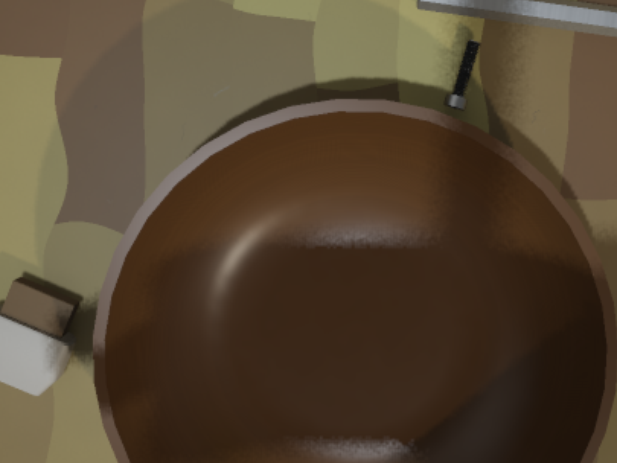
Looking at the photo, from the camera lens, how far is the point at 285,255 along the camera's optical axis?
0.255 meters

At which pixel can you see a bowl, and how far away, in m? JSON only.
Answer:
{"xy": [355, 354], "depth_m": 0.258}

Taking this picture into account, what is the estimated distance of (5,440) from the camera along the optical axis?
0.889 ft

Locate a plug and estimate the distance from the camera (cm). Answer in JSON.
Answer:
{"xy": [26, 337], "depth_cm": 25.6}

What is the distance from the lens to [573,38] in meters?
0.247

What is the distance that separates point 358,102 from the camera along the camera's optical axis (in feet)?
0.727

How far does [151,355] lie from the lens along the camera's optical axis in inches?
9.75

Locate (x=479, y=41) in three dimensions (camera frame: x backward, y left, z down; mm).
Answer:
(-248, -47, -52)

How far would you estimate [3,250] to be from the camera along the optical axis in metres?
0.263

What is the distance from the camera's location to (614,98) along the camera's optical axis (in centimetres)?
24.9

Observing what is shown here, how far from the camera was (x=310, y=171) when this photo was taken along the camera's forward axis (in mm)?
244

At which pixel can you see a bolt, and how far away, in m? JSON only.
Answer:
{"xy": [462, 76], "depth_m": 0.246}
